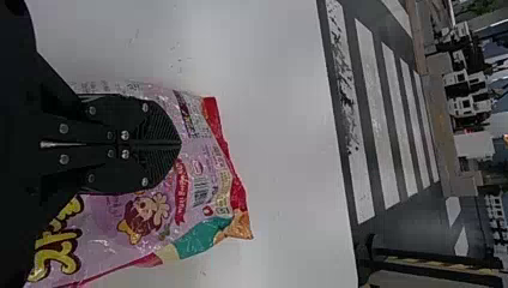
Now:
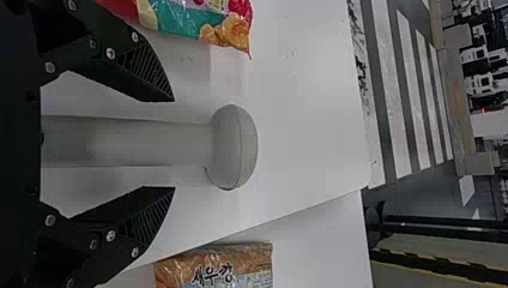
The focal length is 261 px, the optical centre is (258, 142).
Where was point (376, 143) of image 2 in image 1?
[365, 177]
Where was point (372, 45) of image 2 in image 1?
[359, 79]
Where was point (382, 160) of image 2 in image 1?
[371, 192]
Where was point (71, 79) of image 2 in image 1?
out of view
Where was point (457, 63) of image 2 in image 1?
[440, 88]
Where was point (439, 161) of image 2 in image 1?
[425, 185]
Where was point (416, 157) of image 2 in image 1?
[403, 185]
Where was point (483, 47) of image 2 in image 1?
[463, 71]
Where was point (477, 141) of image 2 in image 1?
[461, 160]
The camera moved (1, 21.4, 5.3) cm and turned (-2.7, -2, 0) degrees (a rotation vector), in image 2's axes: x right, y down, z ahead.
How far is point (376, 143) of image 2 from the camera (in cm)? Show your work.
Same point in image 1: (365, 177)
Lens distortion: small
With the camera's turn undone = (365, 177) rotated by (2.7, 2, 0) degrees = (375, 165)
Shift in y = 165 - 143 = 22 px
Pixels from centre = 165 - 142 = 23 px
Depth = (focal length · move down - pixels from centre · move ahead) / shift = (261 · 21.4 - 23 · 5.3) / 22 = (5585.4 - 121.9) / 22 = 5463.5 / 22 = 248.3 cm
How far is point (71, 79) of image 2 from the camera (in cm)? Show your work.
Same point in image 1: out of view, so can't triangulate
Estimated depth ≈ 18.1 cm
